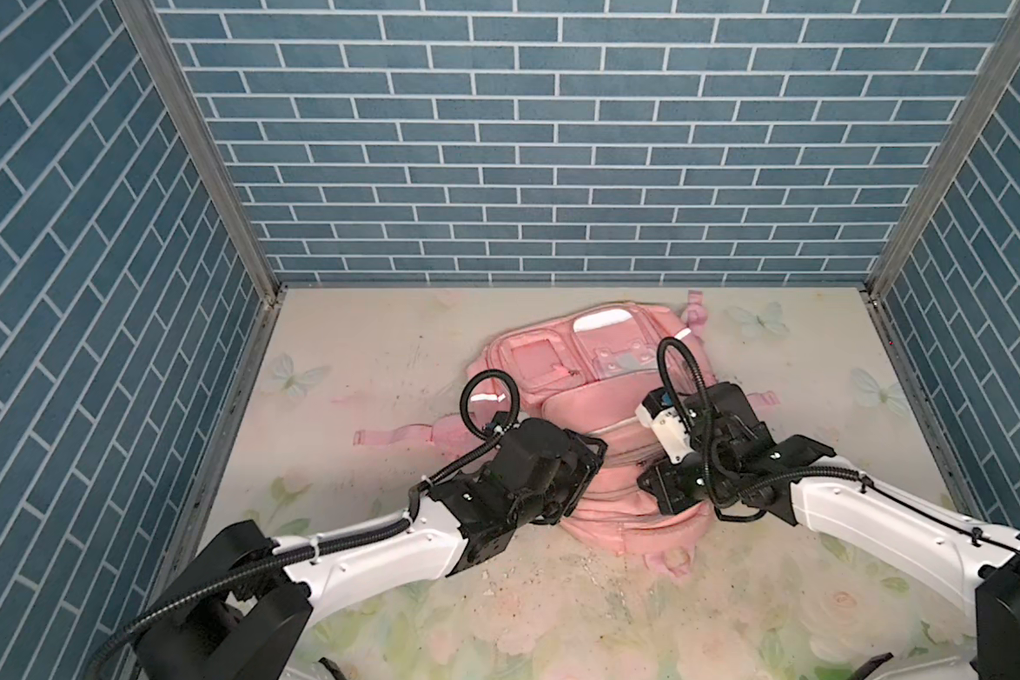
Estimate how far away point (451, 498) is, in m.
0.632
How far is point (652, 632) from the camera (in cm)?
83.7
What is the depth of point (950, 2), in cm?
87.4
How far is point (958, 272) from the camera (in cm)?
104.0
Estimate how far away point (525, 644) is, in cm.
82.4
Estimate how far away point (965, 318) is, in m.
1.024
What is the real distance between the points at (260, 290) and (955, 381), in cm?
126.0
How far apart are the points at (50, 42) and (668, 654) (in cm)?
104.3
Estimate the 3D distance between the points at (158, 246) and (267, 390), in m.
0.283
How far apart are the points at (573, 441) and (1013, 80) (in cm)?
82.5
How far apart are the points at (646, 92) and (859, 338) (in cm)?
59.8
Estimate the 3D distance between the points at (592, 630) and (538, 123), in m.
0.744
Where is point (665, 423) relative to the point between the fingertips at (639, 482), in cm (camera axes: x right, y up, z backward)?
2.3, 8.7, 6.8
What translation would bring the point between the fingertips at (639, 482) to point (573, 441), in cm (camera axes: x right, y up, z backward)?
-9.3, 7.0, 9.6
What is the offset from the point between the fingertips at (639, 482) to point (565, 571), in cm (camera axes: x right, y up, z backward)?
-10.1, -12.9, -2.2
